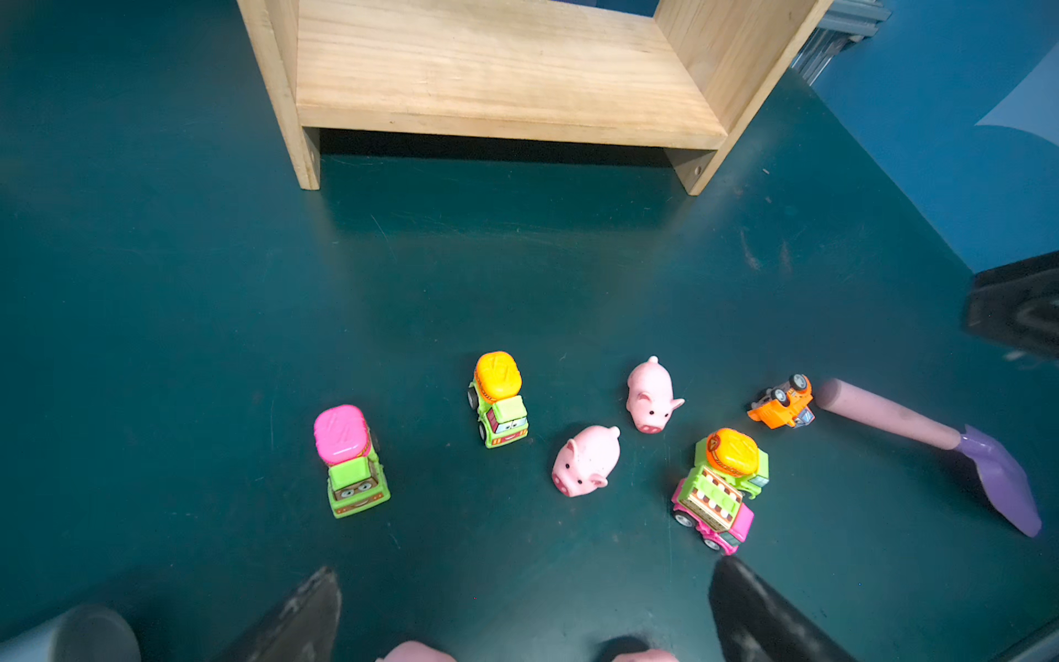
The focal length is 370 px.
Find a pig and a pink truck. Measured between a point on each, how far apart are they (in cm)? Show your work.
Pig: at (586, 460), depth ≈ 22.8 cm
Pink truck: at (711, 508), depth ≈ 22.6 cm
Offset across the image ≈ 8.1 cm
Depth offset = 22.8 − 22.6 = 0.2 cm
Straight-line distance = √(offset across the image² + depth offset²) = √(8.1² + 0.2²) = 8.1 cm
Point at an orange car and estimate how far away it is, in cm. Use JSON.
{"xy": [781, 407], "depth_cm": 28.3}
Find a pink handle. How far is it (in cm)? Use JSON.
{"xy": [840, 396], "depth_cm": 30.6}
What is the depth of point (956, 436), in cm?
30.4
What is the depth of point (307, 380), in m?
0.24
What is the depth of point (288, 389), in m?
0.23
